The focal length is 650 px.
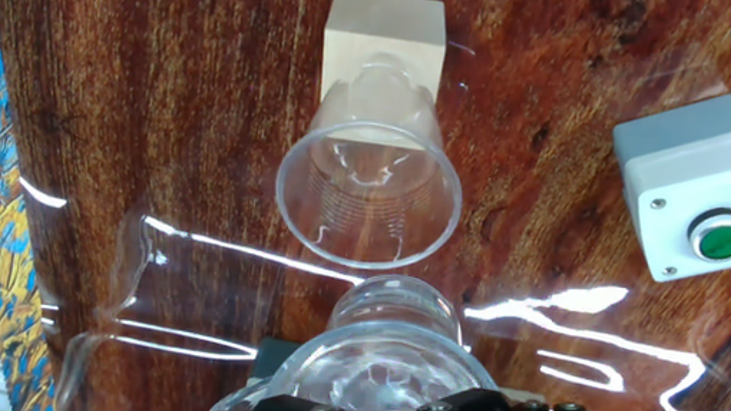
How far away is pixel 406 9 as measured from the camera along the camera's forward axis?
349mm

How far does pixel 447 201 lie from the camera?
0.879 feet

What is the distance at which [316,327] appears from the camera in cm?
54.1

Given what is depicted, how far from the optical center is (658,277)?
0.378m

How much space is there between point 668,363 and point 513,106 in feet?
0.928

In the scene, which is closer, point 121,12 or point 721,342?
point 121,12

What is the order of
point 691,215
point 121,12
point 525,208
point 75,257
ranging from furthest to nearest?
point 75,257, point 525,208, point 121,12, point 691,215

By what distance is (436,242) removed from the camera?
10.79 inches

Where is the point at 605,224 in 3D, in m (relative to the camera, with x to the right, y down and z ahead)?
(0.168, 0.013, 0.448)

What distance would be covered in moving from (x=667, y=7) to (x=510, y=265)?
0.672ft

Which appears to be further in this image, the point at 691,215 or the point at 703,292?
the point at 703,292

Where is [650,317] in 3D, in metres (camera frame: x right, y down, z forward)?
(0.223, 0.088, 0.500)

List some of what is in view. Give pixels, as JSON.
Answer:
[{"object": "smaller clear cup", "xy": [370, 181]}]

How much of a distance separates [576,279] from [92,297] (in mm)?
391

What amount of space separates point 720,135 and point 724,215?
4.7cm

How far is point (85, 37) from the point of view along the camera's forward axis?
40.1 centimetres

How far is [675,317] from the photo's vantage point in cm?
49.7

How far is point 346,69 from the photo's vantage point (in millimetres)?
328
